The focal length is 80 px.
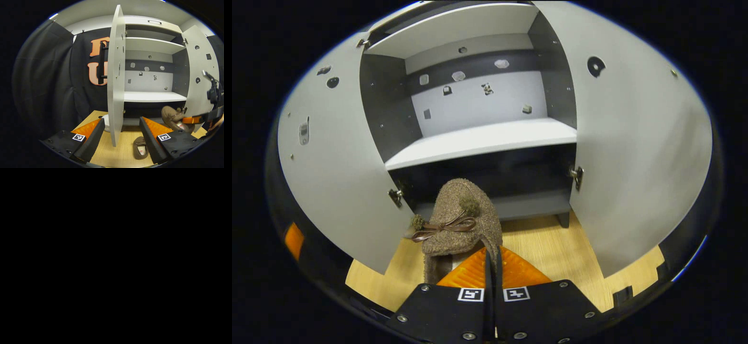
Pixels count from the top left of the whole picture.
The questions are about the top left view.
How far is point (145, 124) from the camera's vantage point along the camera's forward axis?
0.100m

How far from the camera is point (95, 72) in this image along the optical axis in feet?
3.344

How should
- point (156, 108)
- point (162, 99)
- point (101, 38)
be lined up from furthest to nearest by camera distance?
point (101, 38)
point (156, 108)
point (162, 99)

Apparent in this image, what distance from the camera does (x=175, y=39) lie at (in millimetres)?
366

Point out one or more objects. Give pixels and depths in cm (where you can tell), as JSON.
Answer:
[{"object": "white tub", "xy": [107, 121]}, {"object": "wooden floor", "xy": [117, 154]}, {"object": "white shelf", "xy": [154, 96], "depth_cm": 42.1}]

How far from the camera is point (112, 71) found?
154mm

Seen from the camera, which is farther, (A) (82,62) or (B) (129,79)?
(A) (82,62)

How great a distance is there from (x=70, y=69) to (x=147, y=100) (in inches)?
47.27

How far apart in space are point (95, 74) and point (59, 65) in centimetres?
59.6

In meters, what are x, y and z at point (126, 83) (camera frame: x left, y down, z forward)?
(-0.119, -0.010, 0.621)

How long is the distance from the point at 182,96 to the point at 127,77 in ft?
1.590

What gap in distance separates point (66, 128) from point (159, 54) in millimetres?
1573

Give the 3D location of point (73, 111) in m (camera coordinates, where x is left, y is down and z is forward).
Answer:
(0.608, 0.468, 0.986)

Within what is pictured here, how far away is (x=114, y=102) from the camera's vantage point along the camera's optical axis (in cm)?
17.5

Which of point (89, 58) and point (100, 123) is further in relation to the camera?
point (89, 58)

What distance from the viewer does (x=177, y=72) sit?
0.432 meters

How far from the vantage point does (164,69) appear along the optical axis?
549 millimetres

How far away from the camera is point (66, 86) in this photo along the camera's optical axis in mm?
977
